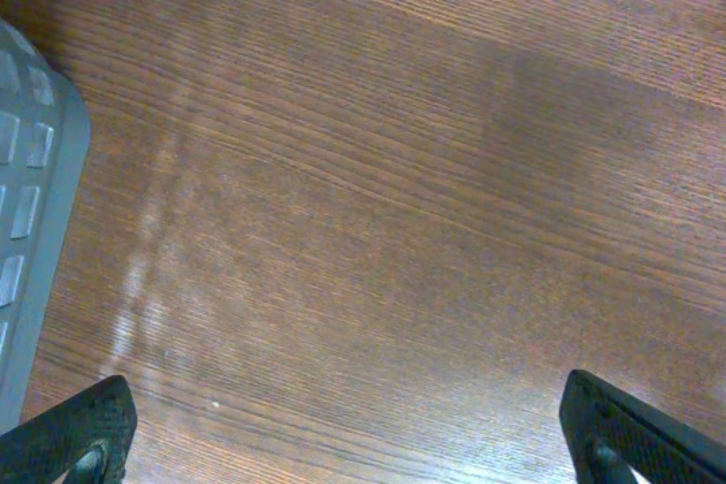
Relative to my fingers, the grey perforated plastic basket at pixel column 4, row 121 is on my left.
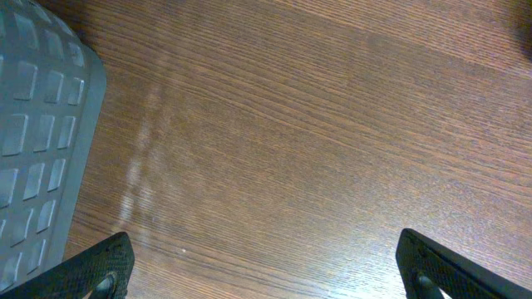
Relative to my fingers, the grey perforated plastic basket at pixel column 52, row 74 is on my left.
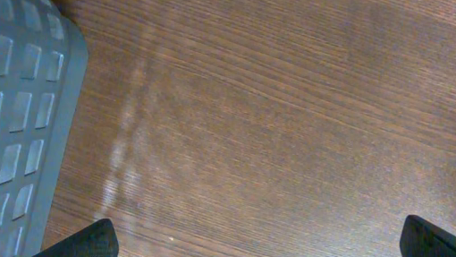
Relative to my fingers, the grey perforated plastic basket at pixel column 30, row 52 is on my left.
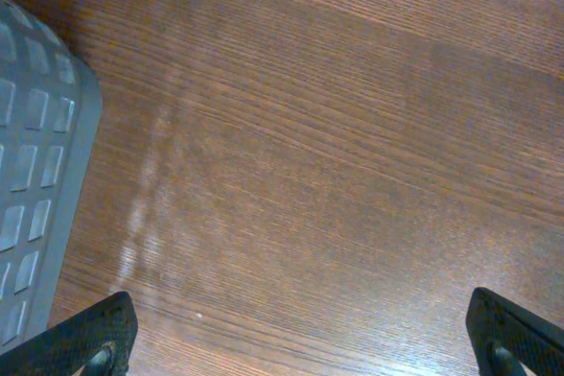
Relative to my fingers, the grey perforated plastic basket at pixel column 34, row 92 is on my left.
